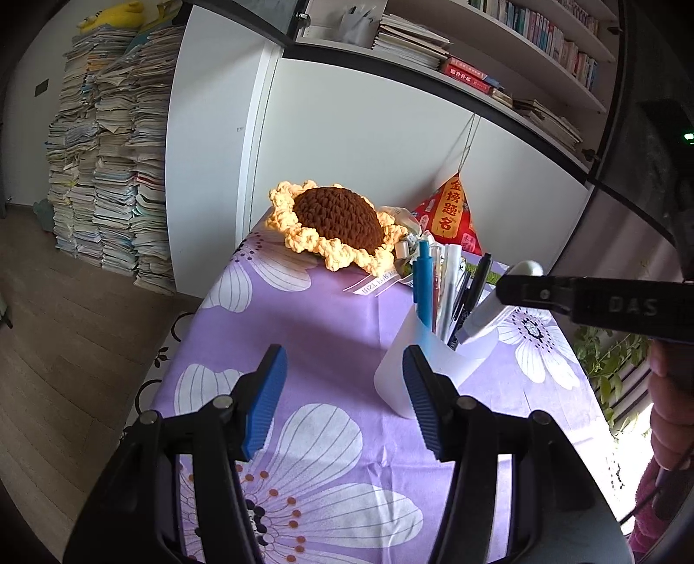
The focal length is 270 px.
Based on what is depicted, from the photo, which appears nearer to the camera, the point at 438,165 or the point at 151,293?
the point at 438,165

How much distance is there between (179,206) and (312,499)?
73.5cm

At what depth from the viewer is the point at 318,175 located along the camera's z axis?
24.87 inches

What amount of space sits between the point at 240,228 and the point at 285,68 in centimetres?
43.9

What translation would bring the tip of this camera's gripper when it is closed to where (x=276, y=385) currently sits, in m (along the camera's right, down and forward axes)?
(-0.029, 0.007, -0.030)

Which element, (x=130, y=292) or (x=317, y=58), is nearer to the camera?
(x=317, y=58)

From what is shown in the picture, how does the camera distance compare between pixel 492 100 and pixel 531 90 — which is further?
pixel 531 90

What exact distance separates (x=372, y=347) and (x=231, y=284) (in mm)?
169

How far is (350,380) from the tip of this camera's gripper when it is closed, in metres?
0.109

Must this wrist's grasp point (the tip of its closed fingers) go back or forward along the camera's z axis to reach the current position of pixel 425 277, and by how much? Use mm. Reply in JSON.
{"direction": "forward", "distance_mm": 29}

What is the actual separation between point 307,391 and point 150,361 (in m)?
0.745

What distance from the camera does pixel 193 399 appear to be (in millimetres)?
167

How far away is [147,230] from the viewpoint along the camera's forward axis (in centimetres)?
72.5

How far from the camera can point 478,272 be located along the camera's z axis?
0.623 ft

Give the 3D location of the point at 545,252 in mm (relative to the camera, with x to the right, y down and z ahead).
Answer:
(700, -111, 757)

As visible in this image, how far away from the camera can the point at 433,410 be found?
0.077 metres

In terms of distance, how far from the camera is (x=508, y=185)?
2.056ft

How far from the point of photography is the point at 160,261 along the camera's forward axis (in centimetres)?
78.9

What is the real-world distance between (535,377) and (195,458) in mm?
387

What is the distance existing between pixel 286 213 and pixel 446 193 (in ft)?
1.378

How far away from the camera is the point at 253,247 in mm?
341

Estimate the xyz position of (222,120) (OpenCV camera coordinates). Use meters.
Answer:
(-0.289, -0.373, 0.478)

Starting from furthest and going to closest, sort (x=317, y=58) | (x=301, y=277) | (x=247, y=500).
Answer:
(x=317, y=58), (x=301, y=277), (x=247, y=500)

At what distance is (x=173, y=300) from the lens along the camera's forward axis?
849 millimetres

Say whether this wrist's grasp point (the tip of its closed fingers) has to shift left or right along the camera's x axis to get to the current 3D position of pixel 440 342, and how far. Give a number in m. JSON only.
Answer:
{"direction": "right", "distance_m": 0.059}

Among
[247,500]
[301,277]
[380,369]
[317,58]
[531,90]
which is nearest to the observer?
[247,500]

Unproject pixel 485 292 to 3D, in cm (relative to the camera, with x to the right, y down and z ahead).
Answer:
(23.7, 1.6, 41.8)
